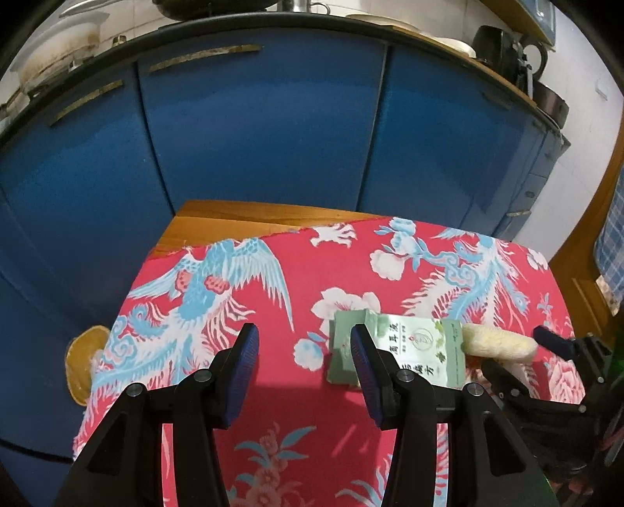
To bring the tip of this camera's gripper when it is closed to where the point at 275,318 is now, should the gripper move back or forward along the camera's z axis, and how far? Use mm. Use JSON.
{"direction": "forward", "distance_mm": 62}

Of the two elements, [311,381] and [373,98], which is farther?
[373,98]

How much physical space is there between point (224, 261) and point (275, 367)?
114 mm

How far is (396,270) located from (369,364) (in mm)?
160

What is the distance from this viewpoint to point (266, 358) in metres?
0.171

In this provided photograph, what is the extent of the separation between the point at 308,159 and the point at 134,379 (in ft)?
1.329

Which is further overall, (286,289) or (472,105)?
(472,105)

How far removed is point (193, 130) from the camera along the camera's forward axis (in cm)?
28.7

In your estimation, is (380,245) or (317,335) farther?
(380,245)

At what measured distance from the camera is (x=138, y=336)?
17.0cm

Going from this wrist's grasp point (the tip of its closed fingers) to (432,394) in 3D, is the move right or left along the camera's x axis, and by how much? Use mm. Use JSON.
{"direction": "right", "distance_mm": 42}

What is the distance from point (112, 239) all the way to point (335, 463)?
49.2 centimetres

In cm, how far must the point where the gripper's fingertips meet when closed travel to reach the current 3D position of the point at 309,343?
5.5

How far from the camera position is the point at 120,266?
402 mm

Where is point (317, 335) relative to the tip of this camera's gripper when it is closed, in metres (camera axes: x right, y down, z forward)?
(0.008, 0.019, 0.054)

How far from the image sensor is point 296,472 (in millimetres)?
118

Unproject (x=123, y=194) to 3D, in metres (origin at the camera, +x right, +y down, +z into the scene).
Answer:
(-0.307, -0.121, 0.305)

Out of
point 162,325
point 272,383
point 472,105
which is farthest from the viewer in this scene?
point 472,105

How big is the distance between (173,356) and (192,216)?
17.5 centimetres

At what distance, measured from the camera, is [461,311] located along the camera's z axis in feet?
0.652

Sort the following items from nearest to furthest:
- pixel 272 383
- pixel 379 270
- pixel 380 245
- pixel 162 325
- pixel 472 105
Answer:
pixel 272 383
pixel 162 325
pixel 379 270
pixel 380 245
pixel 472 105

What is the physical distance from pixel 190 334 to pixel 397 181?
50.7 cm

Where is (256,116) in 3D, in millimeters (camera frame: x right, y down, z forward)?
(-77, -228, 307)

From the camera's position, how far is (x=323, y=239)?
0.817ft

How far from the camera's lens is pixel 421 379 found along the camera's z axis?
7.3cm

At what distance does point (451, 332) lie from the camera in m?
0.156

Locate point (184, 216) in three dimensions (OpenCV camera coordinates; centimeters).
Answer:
(-15.4, -6.4, 27.2)
